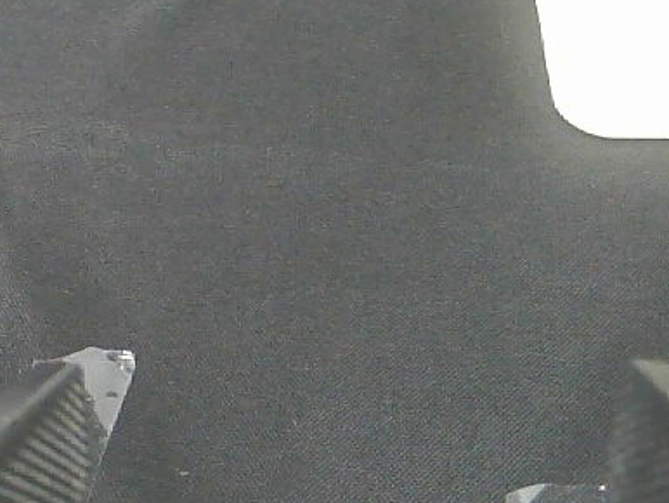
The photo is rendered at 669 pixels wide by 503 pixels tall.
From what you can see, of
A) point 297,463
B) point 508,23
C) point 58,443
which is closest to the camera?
point 58,443

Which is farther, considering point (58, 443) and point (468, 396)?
point (468, 396)

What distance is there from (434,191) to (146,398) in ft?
0.58

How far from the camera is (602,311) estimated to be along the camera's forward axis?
1.334 feet

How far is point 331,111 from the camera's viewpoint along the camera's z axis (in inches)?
19.35

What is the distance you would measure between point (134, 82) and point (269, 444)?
0.24 meters

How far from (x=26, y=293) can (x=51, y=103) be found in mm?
132

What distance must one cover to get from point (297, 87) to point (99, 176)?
0.12m

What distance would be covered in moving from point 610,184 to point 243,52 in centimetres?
23.0

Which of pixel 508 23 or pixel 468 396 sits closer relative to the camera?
pixel 468 396

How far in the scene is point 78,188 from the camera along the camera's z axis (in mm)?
464

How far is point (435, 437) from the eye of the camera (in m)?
0.37

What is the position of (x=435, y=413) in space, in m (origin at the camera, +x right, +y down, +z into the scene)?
(0.044, 0.070, 0.381)

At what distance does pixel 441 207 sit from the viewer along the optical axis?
1.468ft

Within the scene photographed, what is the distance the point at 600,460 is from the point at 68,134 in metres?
0.32

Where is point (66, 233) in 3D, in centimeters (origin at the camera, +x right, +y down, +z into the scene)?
(-13.7, -1.0, 44.6)

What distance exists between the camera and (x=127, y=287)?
1.398ft

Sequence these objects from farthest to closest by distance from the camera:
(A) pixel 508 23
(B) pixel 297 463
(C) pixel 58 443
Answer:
1. (A) pixel 508 23
2. (B) pixel 297 463
3. (C) pixel 58 443

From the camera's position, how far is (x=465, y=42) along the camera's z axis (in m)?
0.52

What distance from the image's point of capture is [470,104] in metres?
0.49

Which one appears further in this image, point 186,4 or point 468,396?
point 186,4

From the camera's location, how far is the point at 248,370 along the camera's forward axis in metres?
0.40

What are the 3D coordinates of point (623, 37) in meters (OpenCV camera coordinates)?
(0.172, -0.128, 0.511)
